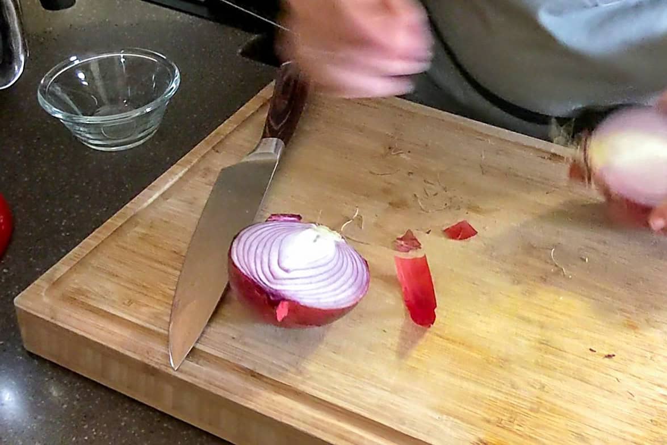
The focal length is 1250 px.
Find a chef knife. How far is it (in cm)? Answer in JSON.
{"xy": [230, 217], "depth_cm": 89.2}
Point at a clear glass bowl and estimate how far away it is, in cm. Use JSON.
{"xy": [110, 96], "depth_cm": 105.2}
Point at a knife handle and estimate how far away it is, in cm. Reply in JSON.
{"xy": [286, 103], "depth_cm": 98.3}
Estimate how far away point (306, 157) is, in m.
0.96
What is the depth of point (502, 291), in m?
0.85
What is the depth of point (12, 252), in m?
0.92
